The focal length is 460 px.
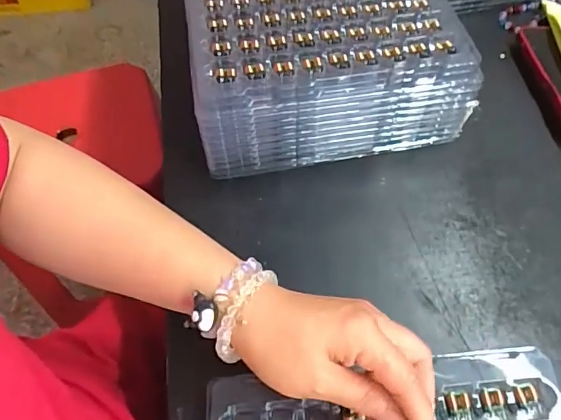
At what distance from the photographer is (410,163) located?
432 millimetres

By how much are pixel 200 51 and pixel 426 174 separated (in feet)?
0.765

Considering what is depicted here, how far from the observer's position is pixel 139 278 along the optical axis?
29.5 centimetres

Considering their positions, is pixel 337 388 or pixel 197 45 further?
pixel 197 45

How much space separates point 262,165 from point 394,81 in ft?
0.460

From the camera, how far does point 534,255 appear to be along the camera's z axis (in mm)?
385

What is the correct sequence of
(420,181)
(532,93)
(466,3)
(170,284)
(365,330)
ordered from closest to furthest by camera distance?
(365,330), (170,284), (420,181), (532,93), (466,3)

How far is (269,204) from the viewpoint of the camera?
41.5 centimetres

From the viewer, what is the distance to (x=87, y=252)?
11.60 inches

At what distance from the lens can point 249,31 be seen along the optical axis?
1.277 ft

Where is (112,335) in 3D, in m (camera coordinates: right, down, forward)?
(-0.159, 0.118, 0.471)

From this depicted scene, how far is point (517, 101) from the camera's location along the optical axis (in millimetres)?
467

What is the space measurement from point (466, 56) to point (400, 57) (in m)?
0.055

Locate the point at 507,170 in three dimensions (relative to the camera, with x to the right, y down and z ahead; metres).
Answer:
(0.224, -0.039, 0.436)

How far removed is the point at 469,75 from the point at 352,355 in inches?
9.98

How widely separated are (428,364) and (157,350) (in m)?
0.281

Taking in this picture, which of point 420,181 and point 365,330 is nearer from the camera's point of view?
point 365,330

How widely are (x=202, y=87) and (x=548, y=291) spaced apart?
0.320 metres

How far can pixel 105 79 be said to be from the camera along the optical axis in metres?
0.811

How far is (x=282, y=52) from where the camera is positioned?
0.375 meters

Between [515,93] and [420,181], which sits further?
[515,93]

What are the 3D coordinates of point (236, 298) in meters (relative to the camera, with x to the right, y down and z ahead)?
(-0.024, 0.049, 0.270)

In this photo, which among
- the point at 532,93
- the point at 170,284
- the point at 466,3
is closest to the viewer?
the point at 170,284
